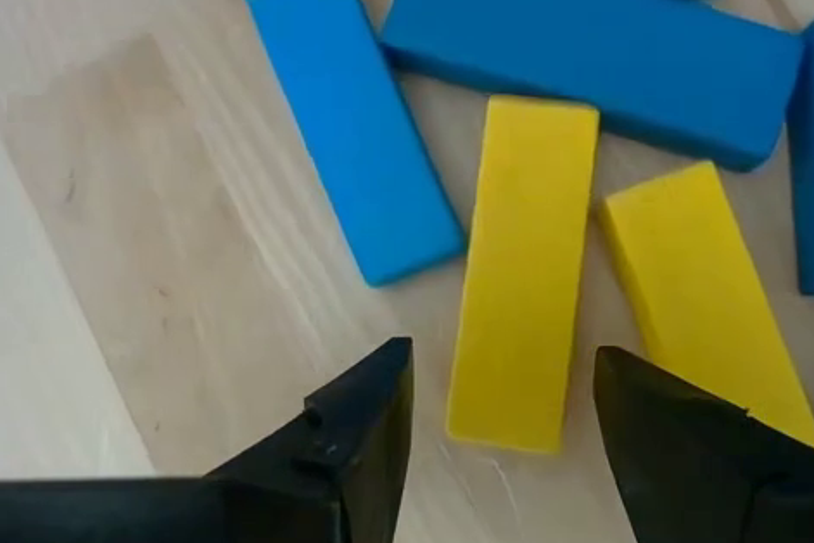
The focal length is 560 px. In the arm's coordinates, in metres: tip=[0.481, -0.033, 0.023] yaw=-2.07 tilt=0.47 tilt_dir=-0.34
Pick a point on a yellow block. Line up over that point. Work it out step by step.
Yellow block: pixel (510, 369)
Spot straight below the gripper: (519, 370)
Error right in the picture: about -0.002 m
Error up in the picture: about 0.000 m
Picture right, in the arm's axes = (cos(yaw), sin(yaw)) = (cos(-2.07), sin(-2.07)) = (-0.479, -0.878)
Picture up, in the arm's axes = (-sin(yaw), cos(yaw)) = (0.878, -0.479)
Move = error right * picture right + error up * picture up = -0.002 * (-0.479, -0.878) + 0.000 * (0.878, -0.479) = (0.001, 0.002) m
New position = tip + move = (0.481, -0.033) + (0.001, 0.002) = (0.482, -0.031) m
Length of the move = sqrt(0.001^2 + 0.002^2) = 0.002 m
Lined up before the move (within 0.02 m)? 0.002 < 0.02, so yes
